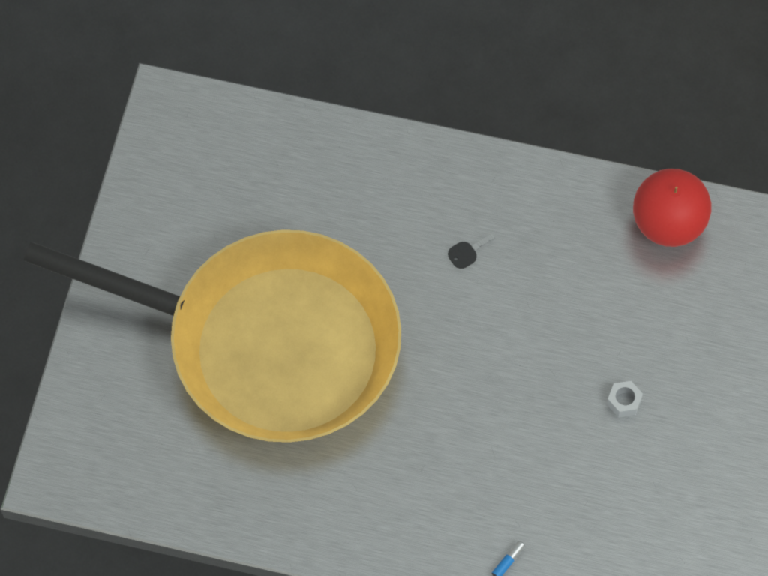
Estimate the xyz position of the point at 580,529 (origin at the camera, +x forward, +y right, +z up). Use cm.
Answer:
(283.3, 20.2, -24.7)

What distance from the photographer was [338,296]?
2936 millimetres

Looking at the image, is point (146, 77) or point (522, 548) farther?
point (146, 77)

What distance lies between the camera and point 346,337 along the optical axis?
9.568 ft

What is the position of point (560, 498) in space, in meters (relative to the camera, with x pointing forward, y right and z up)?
(2.847, 0.182, -0.217)

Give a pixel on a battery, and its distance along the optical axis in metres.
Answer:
(508, 559), 2.810 metres

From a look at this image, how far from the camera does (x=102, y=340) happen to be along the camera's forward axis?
2.921 meters

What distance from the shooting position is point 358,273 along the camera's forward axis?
2920mm

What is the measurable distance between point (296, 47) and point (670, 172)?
0.982m

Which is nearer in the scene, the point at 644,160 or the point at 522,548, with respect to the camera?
the point at 522,548

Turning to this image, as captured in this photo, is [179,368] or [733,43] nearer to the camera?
[179,368]

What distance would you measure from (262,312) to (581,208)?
0.364m

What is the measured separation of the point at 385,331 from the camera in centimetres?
289.9

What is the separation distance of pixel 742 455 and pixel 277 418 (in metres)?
0.484

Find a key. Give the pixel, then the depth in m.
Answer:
[466, 252], 2.957 m

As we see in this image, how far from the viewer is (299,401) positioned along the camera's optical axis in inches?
113.68

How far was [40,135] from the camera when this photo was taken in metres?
3.730

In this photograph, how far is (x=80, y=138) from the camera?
12.230ft

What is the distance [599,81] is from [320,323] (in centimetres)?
96.4
